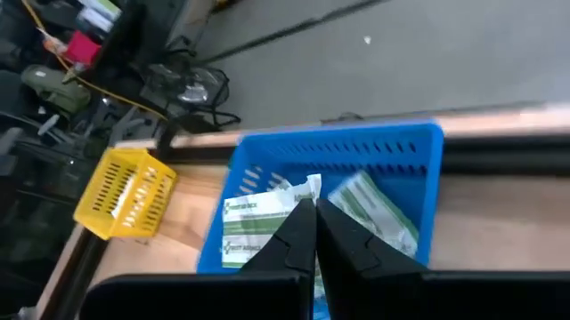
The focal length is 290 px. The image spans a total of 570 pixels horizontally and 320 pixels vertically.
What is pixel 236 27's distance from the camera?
2.608 metres

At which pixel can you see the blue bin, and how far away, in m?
(357,146), 0.181 m

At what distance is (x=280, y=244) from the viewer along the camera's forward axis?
2.70 inches

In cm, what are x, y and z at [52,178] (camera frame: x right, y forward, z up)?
(-236.8, 284.2, -17.5)

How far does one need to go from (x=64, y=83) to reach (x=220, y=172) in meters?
2.550

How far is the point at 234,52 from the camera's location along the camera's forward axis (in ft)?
7.943

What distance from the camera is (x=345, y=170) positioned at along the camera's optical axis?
218mm

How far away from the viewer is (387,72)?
1349 mm

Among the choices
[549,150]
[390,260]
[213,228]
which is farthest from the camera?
[213,228]

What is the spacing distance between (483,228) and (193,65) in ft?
7.119

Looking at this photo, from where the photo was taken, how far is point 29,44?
2.395 meters

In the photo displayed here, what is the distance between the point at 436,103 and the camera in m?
1.141

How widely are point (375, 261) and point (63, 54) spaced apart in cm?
230.7

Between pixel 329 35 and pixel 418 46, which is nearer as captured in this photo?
pixel 418 46

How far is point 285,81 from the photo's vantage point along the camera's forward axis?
1808mm

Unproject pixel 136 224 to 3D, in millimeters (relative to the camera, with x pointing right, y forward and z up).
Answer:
(-189, 351, -78)

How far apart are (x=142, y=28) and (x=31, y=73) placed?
1.313 meters

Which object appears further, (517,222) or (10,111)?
(10,111)
